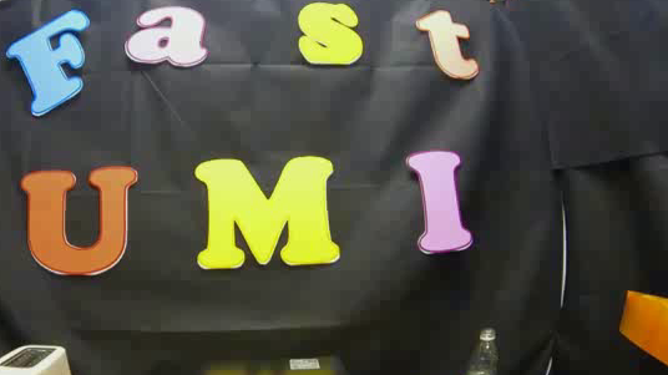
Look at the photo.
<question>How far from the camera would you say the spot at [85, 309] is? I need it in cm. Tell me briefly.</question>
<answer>In this image, the depth of the spot at [85, 309] is roughly 73.4 centimetres.</answer>
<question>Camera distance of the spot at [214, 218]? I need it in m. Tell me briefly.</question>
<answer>In this image, the depth of the spot at [214, 218] is roughly 0.866 metres.</answer>
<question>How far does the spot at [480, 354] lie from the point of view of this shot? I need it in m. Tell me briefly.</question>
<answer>Along the camera's viewing axis, the spot at [480, 354] is 0.616 metres out.</answer>
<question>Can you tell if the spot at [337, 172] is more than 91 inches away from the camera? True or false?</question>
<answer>false</answer>
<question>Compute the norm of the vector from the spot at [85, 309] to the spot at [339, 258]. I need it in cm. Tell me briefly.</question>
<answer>distance from the spot at [85, 309] to the spot at [339, 258] is roughly 61.0 centimetres</answer>
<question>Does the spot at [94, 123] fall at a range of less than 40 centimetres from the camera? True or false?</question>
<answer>false</answer>
